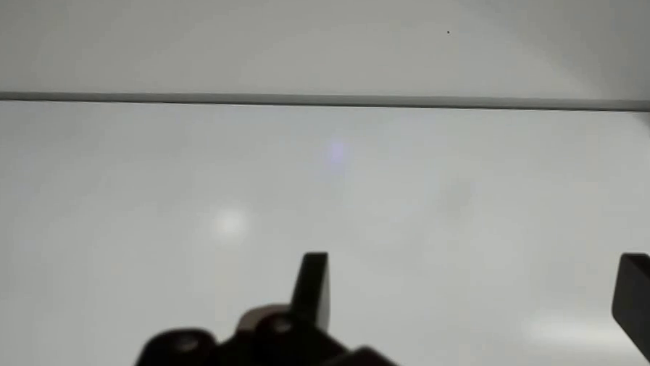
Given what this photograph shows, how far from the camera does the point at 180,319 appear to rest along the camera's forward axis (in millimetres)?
1343

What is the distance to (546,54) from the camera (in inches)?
44.33

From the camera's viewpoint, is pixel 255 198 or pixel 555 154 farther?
pixel 255 198

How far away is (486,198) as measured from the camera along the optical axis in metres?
1.167

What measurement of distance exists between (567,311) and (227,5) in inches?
40.70

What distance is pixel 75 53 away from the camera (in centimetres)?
133.7

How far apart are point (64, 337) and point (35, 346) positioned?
87 millimetres

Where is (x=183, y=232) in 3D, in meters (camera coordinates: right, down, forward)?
(-0.342, 0.122, 1.325)

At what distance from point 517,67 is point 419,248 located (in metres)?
0.455

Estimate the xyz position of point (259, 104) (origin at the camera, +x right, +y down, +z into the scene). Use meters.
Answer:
(-0.152, -0.182, 1.279)

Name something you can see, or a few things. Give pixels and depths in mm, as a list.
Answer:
- whiteboard (409, 189): 1203 mm

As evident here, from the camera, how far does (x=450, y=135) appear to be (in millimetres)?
1181

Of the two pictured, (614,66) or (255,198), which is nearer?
(614,66)

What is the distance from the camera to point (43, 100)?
1.392m

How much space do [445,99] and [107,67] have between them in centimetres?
79.9

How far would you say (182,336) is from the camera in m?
0.109

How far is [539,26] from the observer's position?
1.125m
